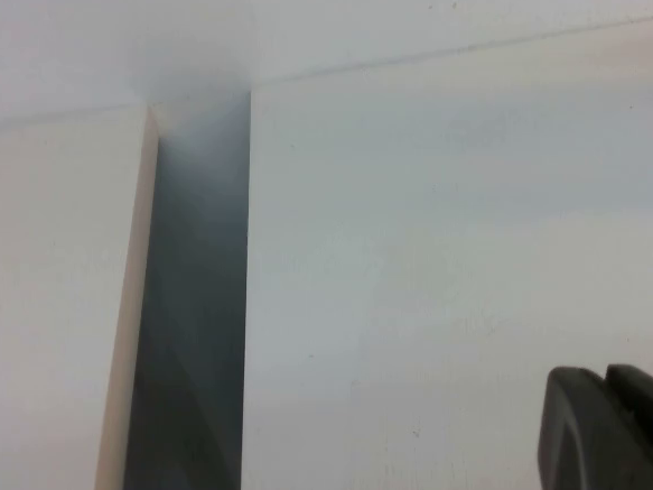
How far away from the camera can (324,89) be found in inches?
22.16

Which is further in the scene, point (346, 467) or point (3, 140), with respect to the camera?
point (3, 140)

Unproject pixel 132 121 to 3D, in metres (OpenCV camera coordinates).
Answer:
(-0.170, -0.108, 0.596)

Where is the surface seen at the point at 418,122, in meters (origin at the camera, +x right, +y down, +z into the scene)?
(0.068, -0.090, 0.498)

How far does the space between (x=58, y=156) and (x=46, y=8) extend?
120mm

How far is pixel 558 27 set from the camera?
1.887ft

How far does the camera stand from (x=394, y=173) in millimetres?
453

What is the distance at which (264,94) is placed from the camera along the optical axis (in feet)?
1.879

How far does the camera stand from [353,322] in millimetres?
352

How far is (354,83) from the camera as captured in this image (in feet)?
1.843

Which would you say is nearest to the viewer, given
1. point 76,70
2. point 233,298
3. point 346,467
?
point 346,467

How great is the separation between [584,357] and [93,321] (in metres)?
0.269

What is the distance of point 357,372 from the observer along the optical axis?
32.6 centimetres

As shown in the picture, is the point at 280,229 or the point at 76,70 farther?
the point at 76,70

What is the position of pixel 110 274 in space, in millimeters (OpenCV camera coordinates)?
(-138, 19, 433)

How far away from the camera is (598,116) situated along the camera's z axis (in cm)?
46.7

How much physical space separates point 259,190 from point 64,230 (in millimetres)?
143

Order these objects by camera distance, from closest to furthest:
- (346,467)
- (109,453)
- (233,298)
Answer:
1. (346,467)
2. (109,453)
3. (233,298)

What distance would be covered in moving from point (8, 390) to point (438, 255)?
9.65 inches

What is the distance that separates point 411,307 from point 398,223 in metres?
0.073

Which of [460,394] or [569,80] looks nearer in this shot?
[460,394]

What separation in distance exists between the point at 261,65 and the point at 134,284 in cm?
24.3

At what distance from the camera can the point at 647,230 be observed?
37.3cm
